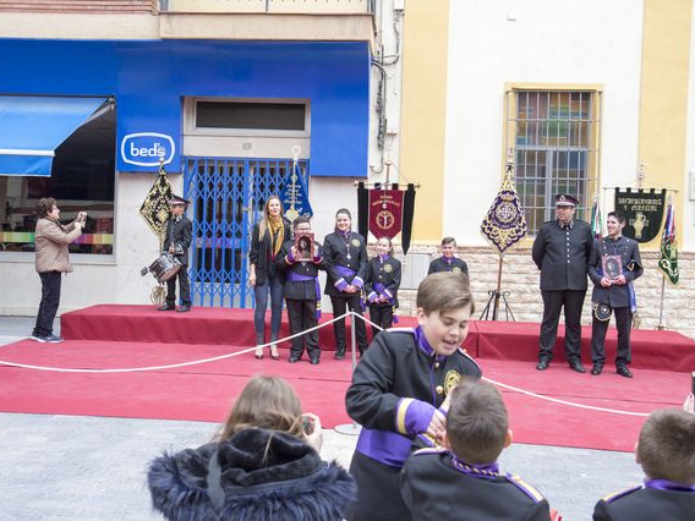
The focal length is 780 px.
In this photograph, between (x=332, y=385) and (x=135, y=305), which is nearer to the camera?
(x=332, y=385)

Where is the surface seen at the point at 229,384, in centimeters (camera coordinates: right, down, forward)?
(-111, 117, 731)

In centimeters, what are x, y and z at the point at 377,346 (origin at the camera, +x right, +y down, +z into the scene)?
(10, 29, 265)

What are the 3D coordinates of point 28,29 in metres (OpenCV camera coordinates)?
(-4.83, -3.50, 11.78)

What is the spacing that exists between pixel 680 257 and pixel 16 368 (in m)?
9.33

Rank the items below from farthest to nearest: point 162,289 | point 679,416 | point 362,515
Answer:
point 162,289
point 362,515
point 679,416

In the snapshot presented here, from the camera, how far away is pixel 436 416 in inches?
89.2

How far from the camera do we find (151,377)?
7.55 m

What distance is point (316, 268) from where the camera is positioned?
874 centimetres

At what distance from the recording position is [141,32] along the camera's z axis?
11760 millimetres

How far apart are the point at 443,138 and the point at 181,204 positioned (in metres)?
4.25

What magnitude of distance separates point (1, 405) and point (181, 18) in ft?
23.0

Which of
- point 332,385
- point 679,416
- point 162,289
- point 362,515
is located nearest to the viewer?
point 679,416

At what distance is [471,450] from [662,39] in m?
11.5

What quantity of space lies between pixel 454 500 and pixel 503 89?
35.2 ft

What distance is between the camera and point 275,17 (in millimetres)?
11303

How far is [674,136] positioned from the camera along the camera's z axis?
11.9m

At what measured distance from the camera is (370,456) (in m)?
2.63

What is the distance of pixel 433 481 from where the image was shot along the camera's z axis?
2.13 metres

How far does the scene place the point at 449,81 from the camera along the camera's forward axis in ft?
39.7

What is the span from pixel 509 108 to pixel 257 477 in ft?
35.5

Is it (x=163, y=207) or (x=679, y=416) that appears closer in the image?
(x=679, y=416)

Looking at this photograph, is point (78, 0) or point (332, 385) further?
point (78, 0)
